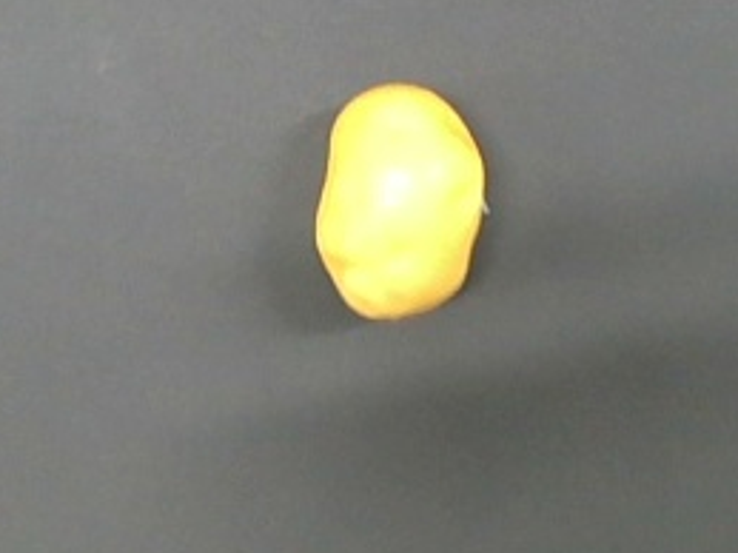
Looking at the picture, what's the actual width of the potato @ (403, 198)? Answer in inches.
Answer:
2.6 inches.
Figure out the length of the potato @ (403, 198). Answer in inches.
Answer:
3.8 inches.
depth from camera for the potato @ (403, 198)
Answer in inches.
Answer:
16.8 inches.
